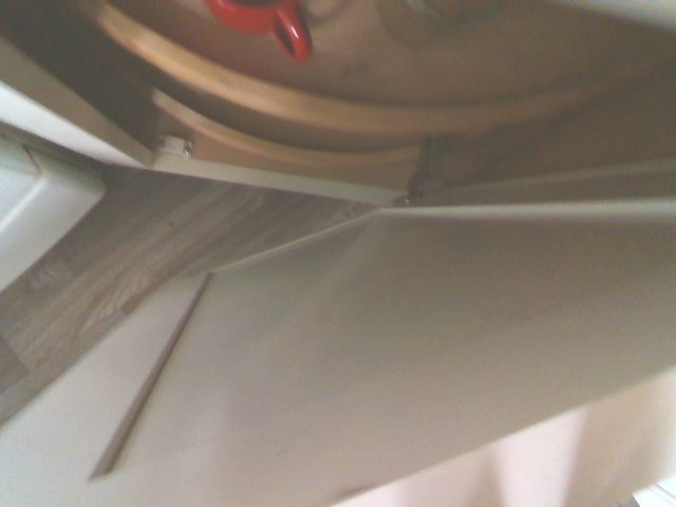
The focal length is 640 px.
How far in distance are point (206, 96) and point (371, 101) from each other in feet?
1.086

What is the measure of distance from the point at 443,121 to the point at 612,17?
0.144m

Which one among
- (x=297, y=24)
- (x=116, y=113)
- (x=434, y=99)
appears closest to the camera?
(x=297, y=24)

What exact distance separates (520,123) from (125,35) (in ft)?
0.923

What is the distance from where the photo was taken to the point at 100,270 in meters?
0.858

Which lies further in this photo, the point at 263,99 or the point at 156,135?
the point at 156,135

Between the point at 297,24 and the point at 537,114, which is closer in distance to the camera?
the point at 297,24

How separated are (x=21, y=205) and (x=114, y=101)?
0.722 feet

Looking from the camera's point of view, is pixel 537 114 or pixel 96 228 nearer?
pixel 537 114

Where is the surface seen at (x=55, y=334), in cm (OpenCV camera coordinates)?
(-37.7, 11.4, 85.7)

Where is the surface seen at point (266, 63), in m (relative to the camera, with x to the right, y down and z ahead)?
(-0.051, -0.129, 0.450)

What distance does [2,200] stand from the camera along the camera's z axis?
1.739ft

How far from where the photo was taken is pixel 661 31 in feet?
1.536

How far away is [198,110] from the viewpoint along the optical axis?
0.739m

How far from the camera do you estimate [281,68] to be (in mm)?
452

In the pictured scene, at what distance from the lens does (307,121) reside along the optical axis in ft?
1.452

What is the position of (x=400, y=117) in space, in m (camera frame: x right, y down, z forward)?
(0.042, -0.089, 0.436)

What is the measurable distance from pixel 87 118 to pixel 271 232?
456mm

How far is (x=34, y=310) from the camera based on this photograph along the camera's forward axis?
33.49 inches

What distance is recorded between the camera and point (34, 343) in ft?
2.802

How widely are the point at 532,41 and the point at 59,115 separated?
0.322 m

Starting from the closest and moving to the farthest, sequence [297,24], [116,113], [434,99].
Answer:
[297,24]
[434,99]
[116,113]

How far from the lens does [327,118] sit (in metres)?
0.433
